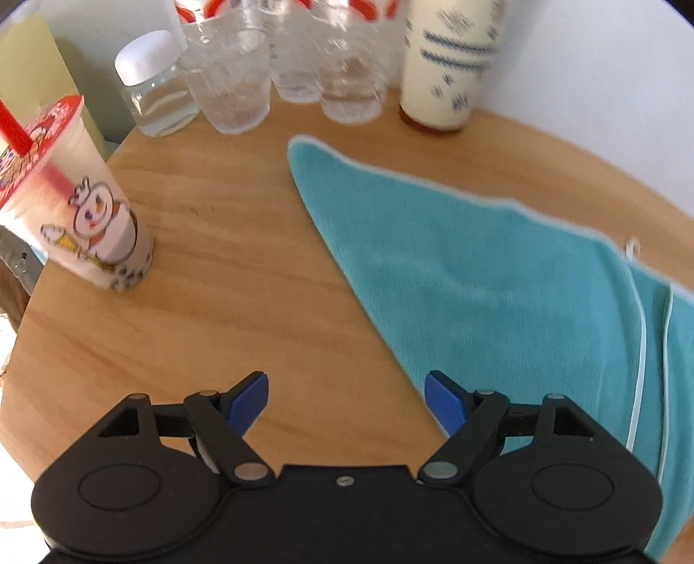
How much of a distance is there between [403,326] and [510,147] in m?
0.239

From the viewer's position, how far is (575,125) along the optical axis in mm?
281

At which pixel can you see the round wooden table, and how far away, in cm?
(226, 278), 22.7 cm

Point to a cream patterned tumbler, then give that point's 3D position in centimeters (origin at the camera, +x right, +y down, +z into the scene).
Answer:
[447,70], at (8.0, -18.0, 20.8)

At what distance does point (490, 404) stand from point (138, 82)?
361 mm

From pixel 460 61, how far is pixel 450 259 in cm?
16.3

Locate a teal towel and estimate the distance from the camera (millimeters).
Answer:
[486,278], 228 millimeters

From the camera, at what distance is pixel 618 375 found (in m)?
0.192

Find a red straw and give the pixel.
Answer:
(13, 132)

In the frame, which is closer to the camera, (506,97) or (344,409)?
(344,409)

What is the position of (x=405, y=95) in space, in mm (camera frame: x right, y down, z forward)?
(54, -186, 263)

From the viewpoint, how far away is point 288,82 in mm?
276

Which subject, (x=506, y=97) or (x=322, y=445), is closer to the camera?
(x=322, y=445)

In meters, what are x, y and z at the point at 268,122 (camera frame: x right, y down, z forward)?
(-0.082, -0.172, 0.290)

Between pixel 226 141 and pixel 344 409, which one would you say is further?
pixel 226 141

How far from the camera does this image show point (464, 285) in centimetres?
22.5

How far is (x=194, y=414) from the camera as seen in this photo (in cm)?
7.9

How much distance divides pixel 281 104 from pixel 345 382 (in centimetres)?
28.6

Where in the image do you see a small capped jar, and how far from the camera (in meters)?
(156,87), 0.218 meters

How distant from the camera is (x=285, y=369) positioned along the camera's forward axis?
20.5cm

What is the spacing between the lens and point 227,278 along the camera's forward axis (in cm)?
22.7

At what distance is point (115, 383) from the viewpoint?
19.2 cm
